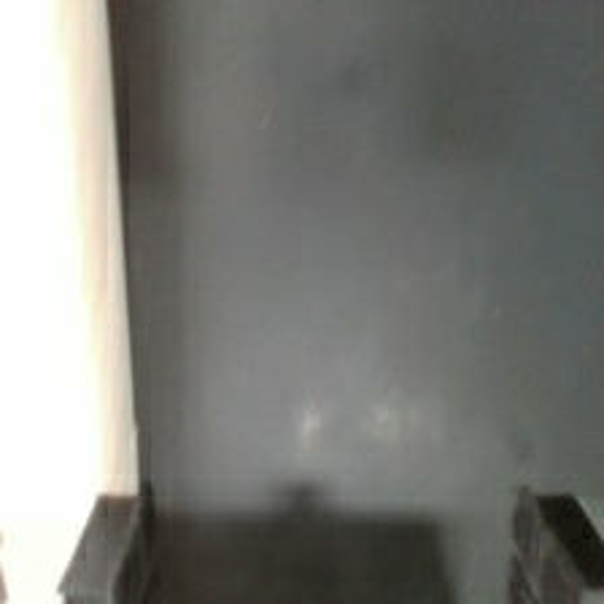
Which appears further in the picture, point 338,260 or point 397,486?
point 397,486

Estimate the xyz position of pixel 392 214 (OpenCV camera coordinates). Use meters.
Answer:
(0.023, -0.012, 0.112)

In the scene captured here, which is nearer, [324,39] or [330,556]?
[324,39]

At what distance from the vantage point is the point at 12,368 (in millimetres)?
101

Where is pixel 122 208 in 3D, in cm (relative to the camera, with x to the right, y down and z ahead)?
(-4.5, -1.2, 10.5)

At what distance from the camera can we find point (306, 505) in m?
0.136

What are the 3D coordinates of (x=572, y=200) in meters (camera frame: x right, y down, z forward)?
(0.071, -0.014, 0.113)

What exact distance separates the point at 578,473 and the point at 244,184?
0.116 metres

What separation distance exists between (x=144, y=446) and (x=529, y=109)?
11.8 centimetres

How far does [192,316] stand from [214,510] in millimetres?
39

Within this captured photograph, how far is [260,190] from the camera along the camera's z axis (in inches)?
4.31

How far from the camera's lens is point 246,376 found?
4.84 inches

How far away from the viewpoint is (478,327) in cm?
12.1

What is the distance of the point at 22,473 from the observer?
0.108m

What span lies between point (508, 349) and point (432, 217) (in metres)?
0.034

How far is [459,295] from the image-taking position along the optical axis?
11.9cm

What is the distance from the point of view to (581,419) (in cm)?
13.1

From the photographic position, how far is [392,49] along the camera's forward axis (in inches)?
4.00

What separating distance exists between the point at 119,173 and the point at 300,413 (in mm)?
61
